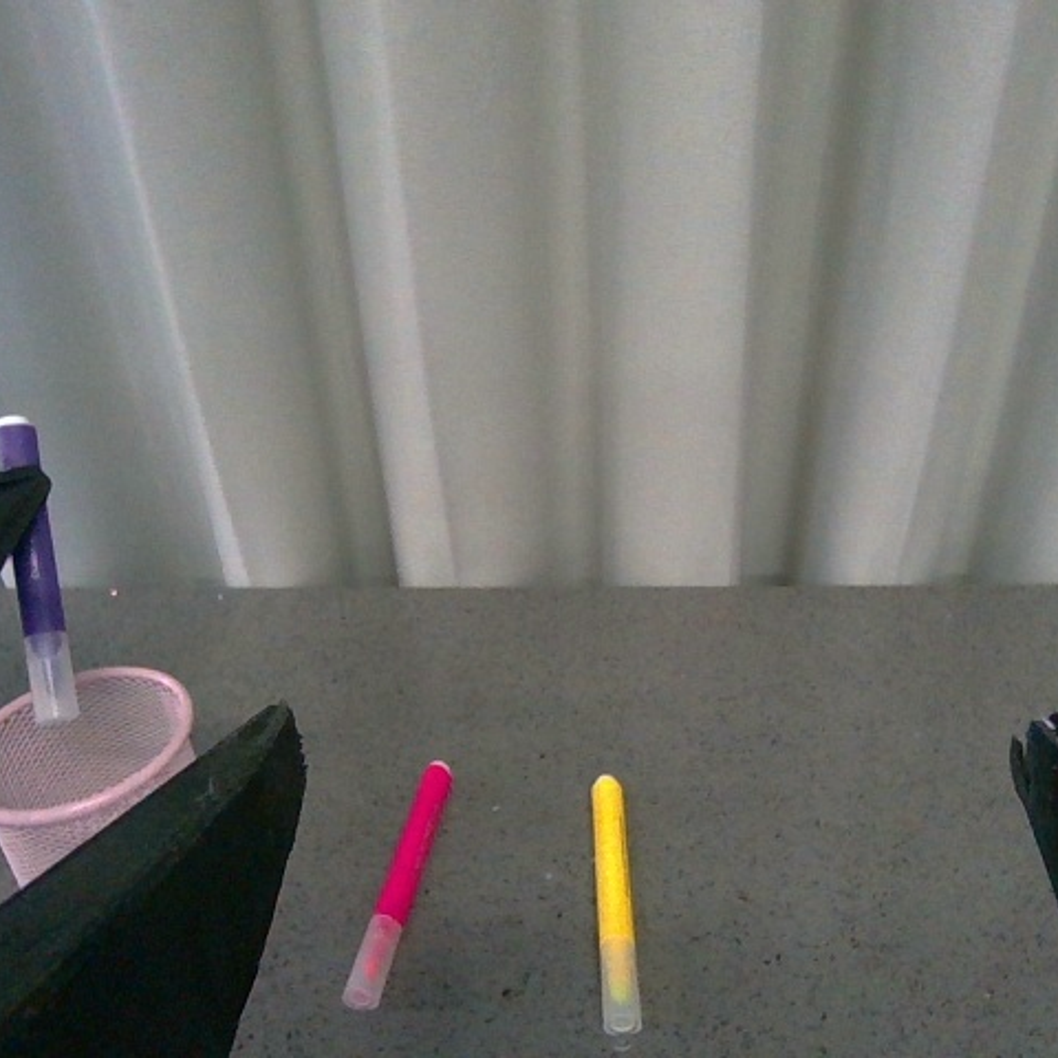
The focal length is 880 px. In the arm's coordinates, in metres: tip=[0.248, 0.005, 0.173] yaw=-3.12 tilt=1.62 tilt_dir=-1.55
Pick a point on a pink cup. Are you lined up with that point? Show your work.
Pink cup: at (76, 761)
Spot straight below the gripper: below the image
Offset right in the image ≈ -0.229 m
Offset up in the image ≈ 0.212 m
Image right, in the arm's axes = (cos(yaw), sin(yaw)) = (cos(-3.12), sin(-3.12)) = (-1.000, -0.022)
Image up, in the arm's axes = (-sin(yaw), cos(yaw)) = (0.022, -1.000)
Move = offset right · image right + offset up · image up = -0.229 · (-1.000, -0.022) + 0.212 · (0.022, -1.000) = (0.234, -0.207) m
Goal = tip + move = (0.248, 0.005) + (0.234, -0.207) = (0.482, -0.202) m
Length of the move = √(0.234² + (-0.207)²) = 0.312 m
Lined up (within 0.02 m)? 0.312 ≥ 0.02, so no
